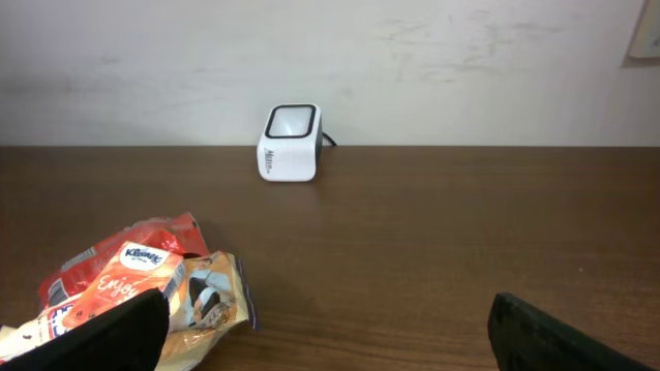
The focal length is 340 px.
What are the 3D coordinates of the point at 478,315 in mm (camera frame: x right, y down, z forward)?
(129, 113, 291)

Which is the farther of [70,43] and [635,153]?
[70,43]

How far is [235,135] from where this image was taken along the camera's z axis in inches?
26.38

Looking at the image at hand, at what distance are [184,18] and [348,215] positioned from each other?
44.9 cm

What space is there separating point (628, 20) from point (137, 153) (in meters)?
0.861

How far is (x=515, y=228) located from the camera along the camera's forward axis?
39.0 cm

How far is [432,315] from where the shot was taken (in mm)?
294

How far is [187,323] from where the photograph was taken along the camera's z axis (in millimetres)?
243

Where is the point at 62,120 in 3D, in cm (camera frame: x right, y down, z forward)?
(-58.1, -14.2, 71.7)

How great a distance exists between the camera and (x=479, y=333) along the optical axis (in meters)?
0.276

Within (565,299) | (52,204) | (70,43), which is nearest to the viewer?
(565,299)

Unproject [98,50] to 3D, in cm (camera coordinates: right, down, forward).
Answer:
(-43.8, -25.7, 62.5)

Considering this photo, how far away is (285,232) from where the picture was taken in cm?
41.5

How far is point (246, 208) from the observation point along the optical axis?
18.47 inches

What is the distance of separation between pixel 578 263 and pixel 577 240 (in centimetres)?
4.0

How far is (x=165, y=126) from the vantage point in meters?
0.685

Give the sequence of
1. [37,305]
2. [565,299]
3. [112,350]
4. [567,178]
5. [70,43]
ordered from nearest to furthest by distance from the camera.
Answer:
[112,350] → [565,299] → [37,305] → [567,178] → [70,43]

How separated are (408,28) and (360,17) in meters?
0.077

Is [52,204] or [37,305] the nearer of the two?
[37,305]

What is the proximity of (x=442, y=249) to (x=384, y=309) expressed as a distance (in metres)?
0.106

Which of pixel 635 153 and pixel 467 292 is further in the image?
pixel 635 153

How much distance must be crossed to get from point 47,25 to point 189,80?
11.18 inches

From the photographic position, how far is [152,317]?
0.087 m
